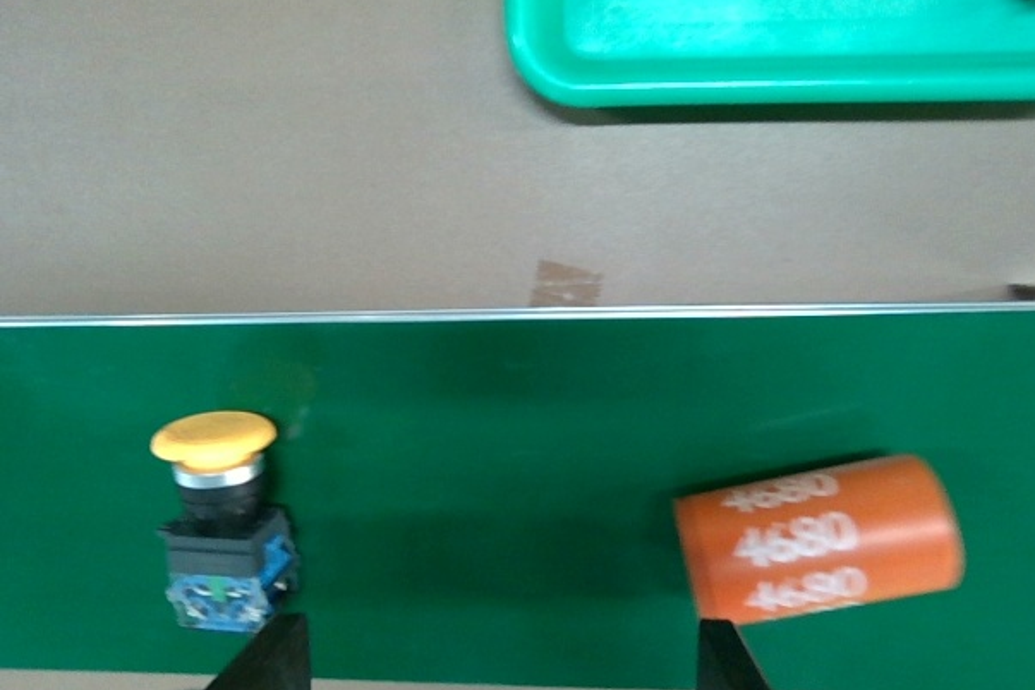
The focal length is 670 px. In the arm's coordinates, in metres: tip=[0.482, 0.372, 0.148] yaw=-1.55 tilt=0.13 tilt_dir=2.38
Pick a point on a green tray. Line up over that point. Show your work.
Green tray: pixel (596, 43)
Where the gripper would land: (543, 508)
Gap right in the picture ≈ 0.018 m
Gap up in the picture ≈ 0.176 m
Picture right, in the arm's axes = (cos(yaw), sin(yaw)) = (cos(-1.55), sin(-1.55)) = (0.021, -1.000)
Picture up, in the arm's axes = (-sin(yaw), cos(yaw)) = (1.000, 0.021)
Move = gap right × picture right + gap up × picture up = 0.018 × (0.021, -1.000) + 0.176 × (1.000, 0.021) = (0.176, -0.014) m
Target = tip + move = (0.482, 0.372) + (0.176, -0.014) = (0.658, 0.358) m
Length of the move = √(0.176² + (-0.014)²) = 0.177 m
Lined up before the move (within 0.02 m)? 0.177 ≥ 0.02, so no
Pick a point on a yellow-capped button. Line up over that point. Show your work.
Yellow-capped button: pixel (215, 441)
Where the gripper would land: (543, 508)
Gap right in the picture ≈ -0.112 m
Gap up in the picture ≈ 0.030 m
Picture right, in the arm's axes = (cos(yaw), sin(yaw)) = (cos(-1.55), sin(-1.55)) = (0.021, -1.000)
Picture up, in the arm's axes = (-sin(yaw), cos(yaw)) = (1.000, 0.021)
Move = gap right × picture right + gap up × picture up = -0.112 × (0.021, -1.000) + 0.030 × (1.000, 0.021) = (0.028, 0.113) m
Target = tip + move = (0.482, 0.372) + (0.028, 0.113) = (0.510, 0.485) m
Length of the move = √(0.028² + 0.113²) = 0.116 m
Lined up before the move (within 0.02 m)? 0.116 ≥ 0.02, so no
